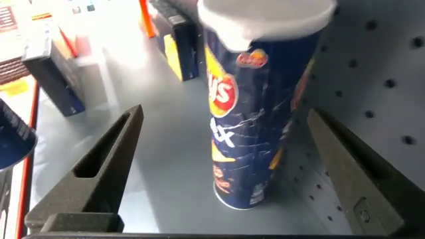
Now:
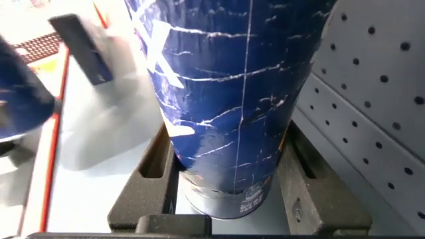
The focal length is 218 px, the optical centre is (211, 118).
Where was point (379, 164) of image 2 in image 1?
[303, 179]
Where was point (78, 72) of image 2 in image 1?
[49, 105]
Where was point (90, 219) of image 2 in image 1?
out of view
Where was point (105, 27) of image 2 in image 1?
[75, 57]
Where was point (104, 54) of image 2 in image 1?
[76, 88]
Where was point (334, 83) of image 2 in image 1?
hidden
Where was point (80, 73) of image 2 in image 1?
[51, 106]
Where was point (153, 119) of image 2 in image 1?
hidden
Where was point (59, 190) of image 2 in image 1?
hidden
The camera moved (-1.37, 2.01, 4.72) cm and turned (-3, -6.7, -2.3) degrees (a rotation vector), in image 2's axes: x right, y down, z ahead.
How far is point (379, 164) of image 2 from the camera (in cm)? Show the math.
Match in image 1: (303, 179)
Lens distortion: small
Without the rotation = (303, 179) rotated by (3, 6.7, 2.3) degrees = (331, 174)
Shift in x = 331 - 379 = -48 px
Pixels from centre = 331 - 211 = 120 px
Depth = (focal length × move right - pixels from centre × move ahead) / shift = (218 × (-1.37) - 120 × 4.72) / (-48) = (-298.66 - 566.4) / (-48) = -865.06 / (-48) = 18.0 cm
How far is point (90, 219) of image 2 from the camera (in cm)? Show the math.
Match in image 1: out of view, so can't triangulate
Depth by eye ≈ 20.3 cm
